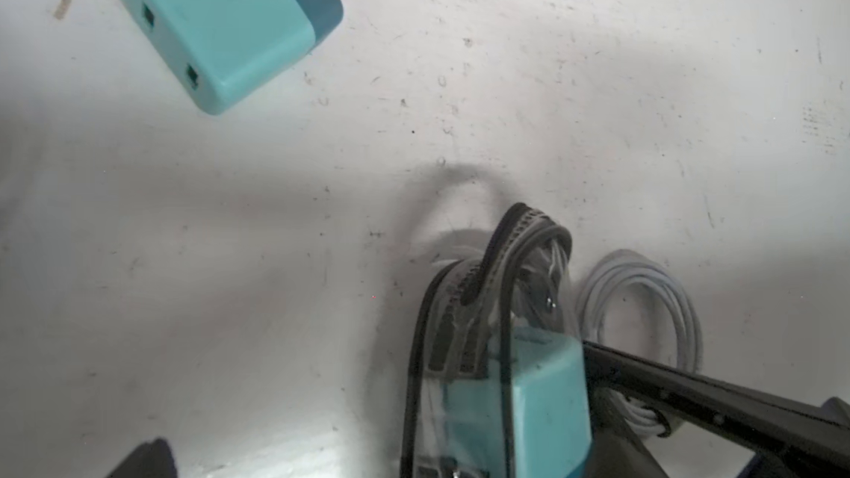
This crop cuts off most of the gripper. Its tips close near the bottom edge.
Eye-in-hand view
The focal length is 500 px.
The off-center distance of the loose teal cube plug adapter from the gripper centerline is 38 mm left.
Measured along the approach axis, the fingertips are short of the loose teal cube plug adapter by 73 mm.
